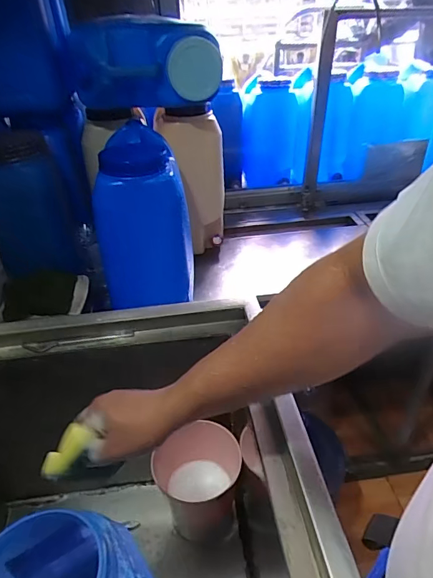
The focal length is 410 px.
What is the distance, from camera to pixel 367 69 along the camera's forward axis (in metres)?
1.63

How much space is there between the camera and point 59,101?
104.0 centimetres

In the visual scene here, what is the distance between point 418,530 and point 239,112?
1545 millimetres

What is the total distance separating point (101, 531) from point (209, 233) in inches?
38.80

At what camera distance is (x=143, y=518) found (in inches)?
31.68

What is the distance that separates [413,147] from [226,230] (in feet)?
2.76

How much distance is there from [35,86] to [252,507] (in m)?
1.06

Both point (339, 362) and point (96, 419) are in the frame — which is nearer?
point (339, 362)

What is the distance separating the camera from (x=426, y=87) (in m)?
1.57

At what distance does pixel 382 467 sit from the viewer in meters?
1.48

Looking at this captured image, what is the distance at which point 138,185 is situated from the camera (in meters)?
0.74

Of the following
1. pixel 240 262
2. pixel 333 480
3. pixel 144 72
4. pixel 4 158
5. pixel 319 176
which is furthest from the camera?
pixel 319 176

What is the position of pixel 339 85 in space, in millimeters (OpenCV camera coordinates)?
(435, -721, 1460)

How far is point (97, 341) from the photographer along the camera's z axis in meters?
0.65

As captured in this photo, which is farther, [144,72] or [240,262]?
[240,262]

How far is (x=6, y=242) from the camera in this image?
0.88 metres

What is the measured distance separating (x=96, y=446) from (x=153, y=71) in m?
0.83

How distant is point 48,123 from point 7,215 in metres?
0.34

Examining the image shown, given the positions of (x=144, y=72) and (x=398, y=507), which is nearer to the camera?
(x=144, y=72)

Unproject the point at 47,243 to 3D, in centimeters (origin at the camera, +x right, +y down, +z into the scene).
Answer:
(-38.4, -10.3, 93.3)

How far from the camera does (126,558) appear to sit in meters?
0.39

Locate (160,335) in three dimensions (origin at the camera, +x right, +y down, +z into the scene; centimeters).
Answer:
(-9.0, 7.4, 65.2)

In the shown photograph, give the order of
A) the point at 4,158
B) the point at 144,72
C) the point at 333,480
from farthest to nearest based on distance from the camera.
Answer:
the point at 333,480 → the point at 144,72 → the point at 4,158
